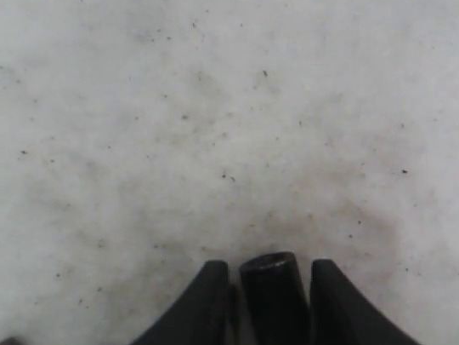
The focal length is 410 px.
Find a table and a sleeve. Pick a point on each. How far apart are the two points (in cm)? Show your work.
Table: at (252, 117), depth ≈ 13.0 cm
Sleeve: at (276, 325), depth ≈ 11.5 cm
Difference in the image plane ≈ 6.0 cm
Depth difference = 13.0 − 11.5 = 1.5 cm
Distance = √(difference in the image plane² + depth difference²) = √(6.0² + 1.5²) = 6.2 cm
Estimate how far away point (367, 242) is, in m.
0.133
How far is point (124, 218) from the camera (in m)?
0.125
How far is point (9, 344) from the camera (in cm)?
11.7
